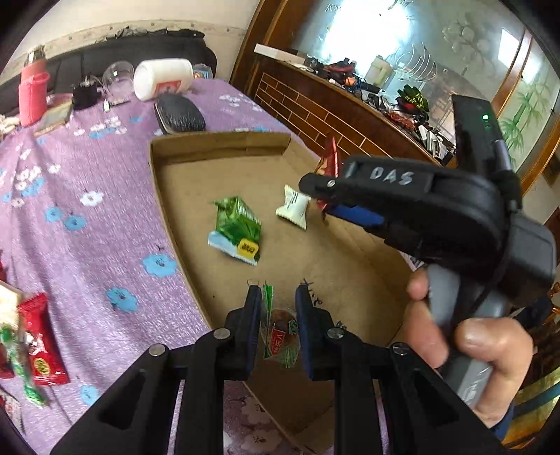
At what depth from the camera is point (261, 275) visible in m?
0.181

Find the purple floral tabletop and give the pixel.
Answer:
(87,217)

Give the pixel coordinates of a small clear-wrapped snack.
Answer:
[280,337]

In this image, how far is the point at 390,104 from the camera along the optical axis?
26.12 inches

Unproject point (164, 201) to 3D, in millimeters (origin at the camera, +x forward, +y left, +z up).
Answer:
(190, 112, 33)

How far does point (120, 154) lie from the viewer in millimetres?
203

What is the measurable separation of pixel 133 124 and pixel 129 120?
0.021 metres

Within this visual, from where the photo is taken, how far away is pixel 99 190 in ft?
0.537

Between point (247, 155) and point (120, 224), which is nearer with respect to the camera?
point (120, 224)

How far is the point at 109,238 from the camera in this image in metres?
0.144

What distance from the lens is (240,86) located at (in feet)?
4.144

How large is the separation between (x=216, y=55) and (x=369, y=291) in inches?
69.82

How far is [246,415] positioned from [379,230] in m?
0.176

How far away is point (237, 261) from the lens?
18.0cm

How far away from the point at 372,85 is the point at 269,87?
1.876ft

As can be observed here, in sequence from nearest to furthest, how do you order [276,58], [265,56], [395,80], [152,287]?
1. [152,287]
2. [395,80]
3. [276,58]
4. [265,56]

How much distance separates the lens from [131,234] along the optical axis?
0.157 m

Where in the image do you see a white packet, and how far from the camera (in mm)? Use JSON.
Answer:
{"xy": [293, 210], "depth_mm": 220}

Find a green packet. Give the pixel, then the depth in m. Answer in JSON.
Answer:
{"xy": [238, 229], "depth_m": 0.163}

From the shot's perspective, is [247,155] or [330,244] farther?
[247,155]

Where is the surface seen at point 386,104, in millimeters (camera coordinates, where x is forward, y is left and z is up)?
(666, -434, 526)
